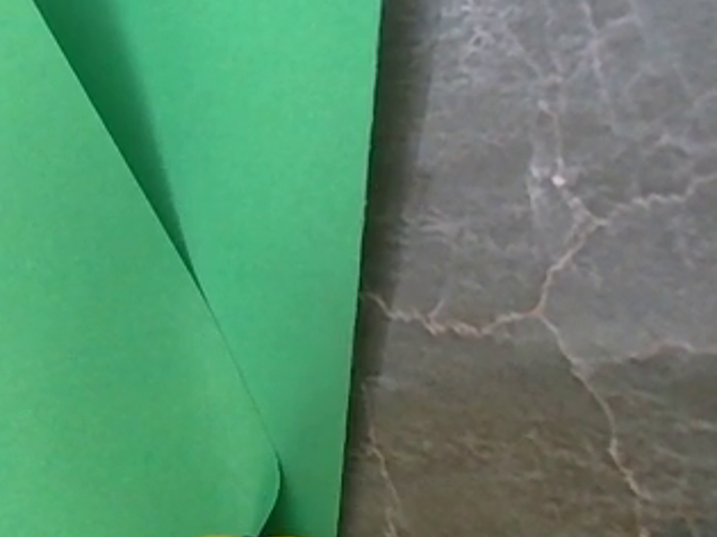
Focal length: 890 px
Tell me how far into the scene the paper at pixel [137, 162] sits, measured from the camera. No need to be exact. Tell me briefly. Maybe 93 millimeters.
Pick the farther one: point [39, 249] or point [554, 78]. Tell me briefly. Looks like point [39, 249].
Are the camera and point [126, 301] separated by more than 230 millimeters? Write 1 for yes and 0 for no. 0
